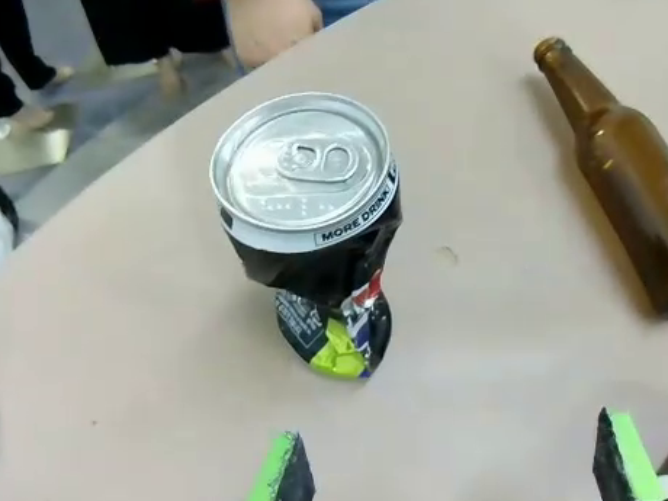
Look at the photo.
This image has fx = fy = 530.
Q: Test: the dark can width greater than 9.3 centimetres? Return a boolean.
A: false
Q: Depth estimate for the dark can, please. (Unit: cm) No need to be exact. Don't use digits.
A: fifteen centimetres
